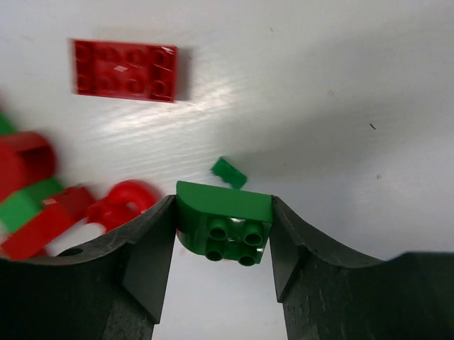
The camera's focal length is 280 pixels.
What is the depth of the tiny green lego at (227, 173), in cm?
18.7
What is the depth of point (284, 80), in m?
0.17
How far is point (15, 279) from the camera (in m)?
0.04
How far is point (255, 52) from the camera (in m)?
0.17
